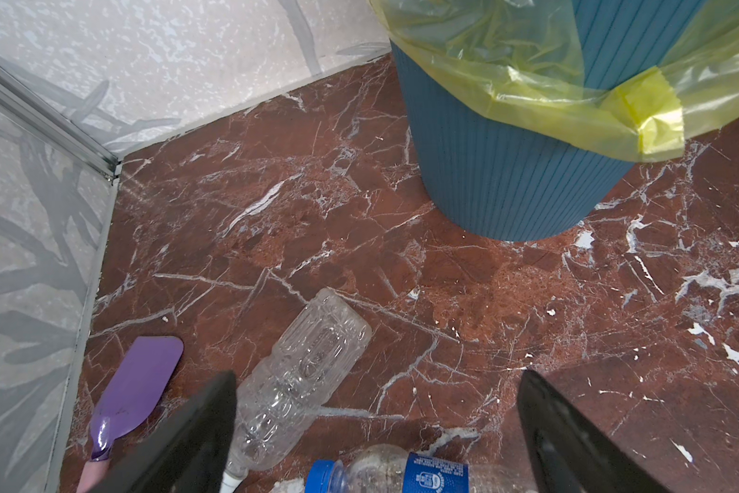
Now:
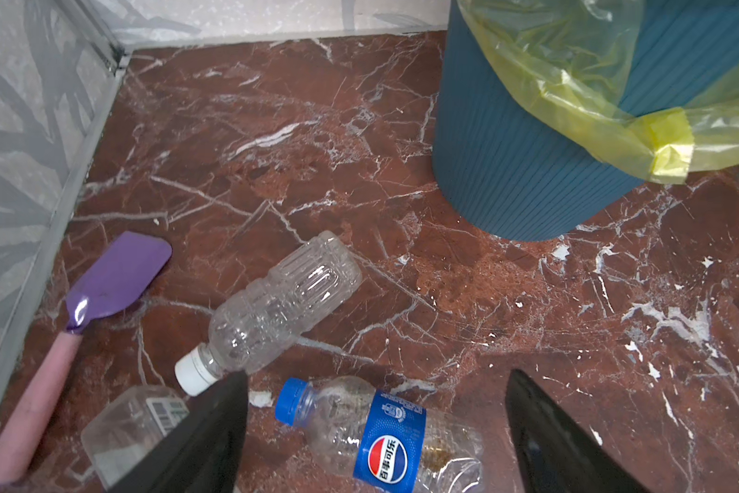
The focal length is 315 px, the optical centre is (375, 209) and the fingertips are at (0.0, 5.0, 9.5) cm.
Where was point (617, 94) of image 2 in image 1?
[578, 75]
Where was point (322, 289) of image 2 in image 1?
[328, 355]
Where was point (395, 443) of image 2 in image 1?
out of view
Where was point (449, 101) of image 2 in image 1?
[417, 120]
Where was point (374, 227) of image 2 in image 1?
[376, 267]
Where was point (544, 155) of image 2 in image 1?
[526, 152]
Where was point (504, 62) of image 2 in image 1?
[446, 75]
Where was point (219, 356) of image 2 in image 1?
[236, 456]
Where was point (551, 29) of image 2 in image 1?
[478, 29]
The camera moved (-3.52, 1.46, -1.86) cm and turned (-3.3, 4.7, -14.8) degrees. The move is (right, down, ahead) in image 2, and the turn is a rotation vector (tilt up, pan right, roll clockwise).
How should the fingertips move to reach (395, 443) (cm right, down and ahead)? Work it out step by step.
Same point in image 1: out of view, so can't triangulate
Depth ≈ 21.7 cm
Right of the camera ≈ 1.4 cm
Down from the camera ≈ 15.1 cm
From the fingertips = (right, down, depth) − fingertips = (1.4, 15.1, 21.7) − (0.0, 5.0, 9.5) = (1.4, 10.1, 12.2) cm
If I closed now, would that point be between the fingertips? no
